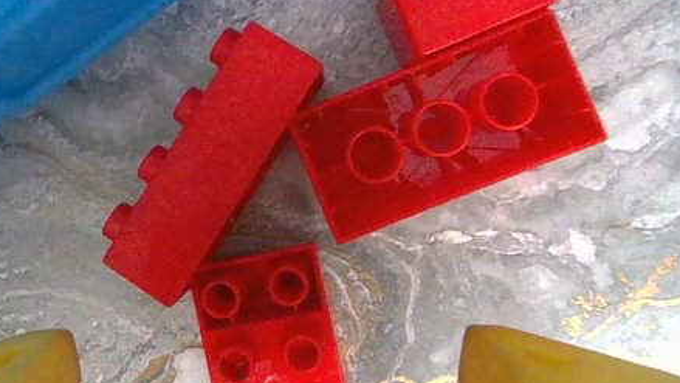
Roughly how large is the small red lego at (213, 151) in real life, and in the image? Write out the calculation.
True span ≈ 6.3 cm
Edges: (133, 281), (282, 40)
Apparent span = √((282 − 133)² + (281 − 40)²) = 283 px
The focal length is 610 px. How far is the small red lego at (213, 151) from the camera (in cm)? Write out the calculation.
Depth = focal length × true span ÷ apparent span = 610 × 6.3 ÷ 283 = 13.6 cm
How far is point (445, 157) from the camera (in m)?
0.139
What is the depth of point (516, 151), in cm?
13.7
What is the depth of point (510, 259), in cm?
15.6
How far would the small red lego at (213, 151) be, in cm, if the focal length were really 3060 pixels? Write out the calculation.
Depth = focal length × true span ÷ apparent span = 3060 × 6.3 ÷ 283 = 68.1 cm
